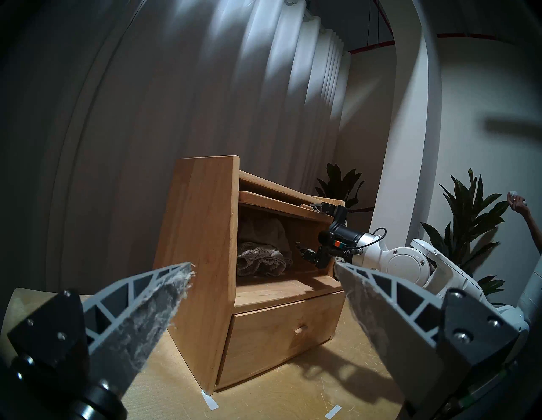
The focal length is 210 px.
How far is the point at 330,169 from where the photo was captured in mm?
1591

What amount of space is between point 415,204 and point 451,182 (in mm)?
660

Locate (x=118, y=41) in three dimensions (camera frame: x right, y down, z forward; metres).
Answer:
(-0.688, -0.769, 0.735)

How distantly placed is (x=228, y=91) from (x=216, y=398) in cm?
133.8

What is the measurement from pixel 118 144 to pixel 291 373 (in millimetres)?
1054

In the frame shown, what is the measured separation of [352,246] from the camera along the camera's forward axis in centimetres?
38.0

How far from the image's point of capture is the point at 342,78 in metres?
1.961

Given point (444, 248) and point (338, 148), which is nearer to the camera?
point (444, 248)

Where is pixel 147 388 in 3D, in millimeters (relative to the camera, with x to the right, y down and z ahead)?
(-188, 280, 256)

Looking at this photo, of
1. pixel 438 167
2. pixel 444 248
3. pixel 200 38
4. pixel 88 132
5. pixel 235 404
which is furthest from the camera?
pixel 438 167

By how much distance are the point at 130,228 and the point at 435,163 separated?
6.359ft

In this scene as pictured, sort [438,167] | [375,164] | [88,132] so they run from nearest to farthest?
1. [88,132]
2. [438,167]
3. [375,164]

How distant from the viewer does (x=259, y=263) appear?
0.438 metres

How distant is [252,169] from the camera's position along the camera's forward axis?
136.6 centimetres

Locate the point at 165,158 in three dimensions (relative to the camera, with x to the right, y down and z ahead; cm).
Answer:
(-51.0, -25.1, 98.8)

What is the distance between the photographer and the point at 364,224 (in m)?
1.670

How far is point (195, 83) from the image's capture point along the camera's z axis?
104.1 cm

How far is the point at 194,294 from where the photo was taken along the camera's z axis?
1.149 feet

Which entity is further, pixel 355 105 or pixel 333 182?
pixel 355 105

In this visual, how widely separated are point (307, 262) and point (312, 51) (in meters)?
1.810

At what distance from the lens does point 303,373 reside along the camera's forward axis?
1.275 feet

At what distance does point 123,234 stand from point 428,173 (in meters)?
1.738
